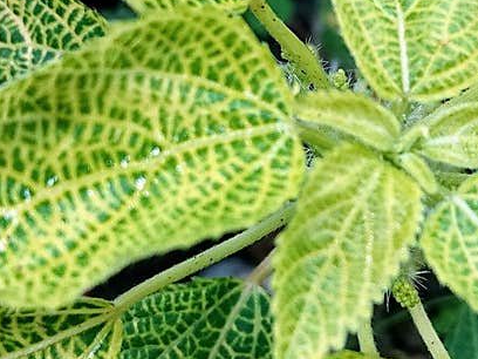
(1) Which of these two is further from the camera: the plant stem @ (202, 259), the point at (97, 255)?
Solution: The plant stem @ (202, 259)
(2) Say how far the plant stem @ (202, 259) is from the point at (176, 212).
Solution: 0.050 meters
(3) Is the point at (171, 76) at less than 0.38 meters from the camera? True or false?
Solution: True
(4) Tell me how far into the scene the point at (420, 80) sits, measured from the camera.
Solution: 0.267 meters
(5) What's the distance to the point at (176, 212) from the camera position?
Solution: 0.242 meters
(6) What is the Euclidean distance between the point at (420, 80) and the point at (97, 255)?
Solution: 0.063 meters
